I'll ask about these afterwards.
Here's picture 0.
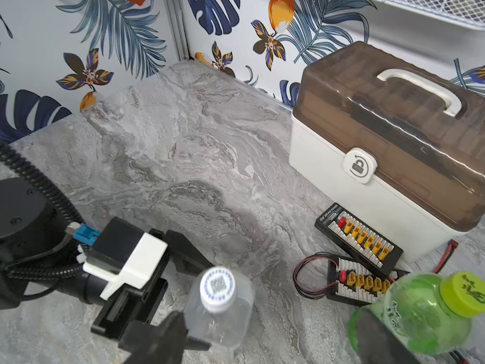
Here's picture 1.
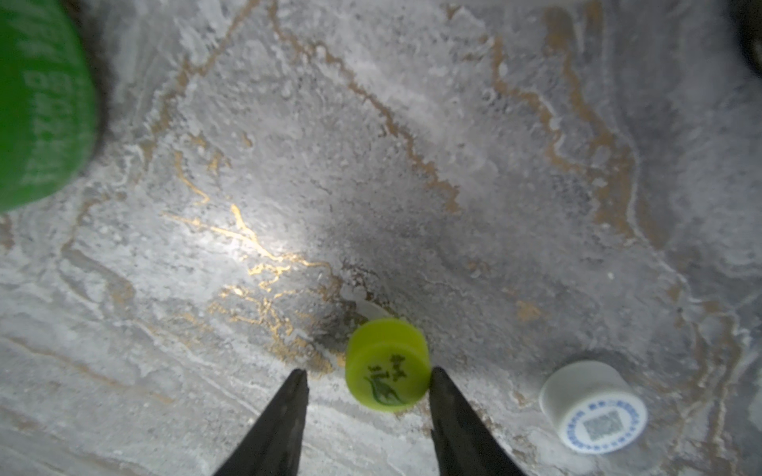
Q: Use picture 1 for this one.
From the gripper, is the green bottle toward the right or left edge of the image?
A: left
